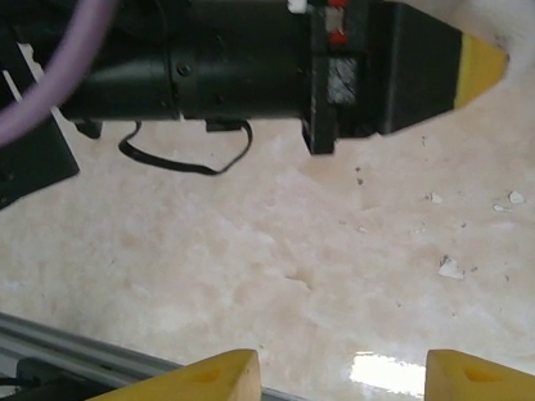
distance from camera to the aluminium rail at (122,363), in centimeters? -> 46.8 cm
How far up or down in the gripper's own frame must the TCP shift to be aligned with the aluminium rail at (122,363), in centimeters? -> down: 28.2 cm
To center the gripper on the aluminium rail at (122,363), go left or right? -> left
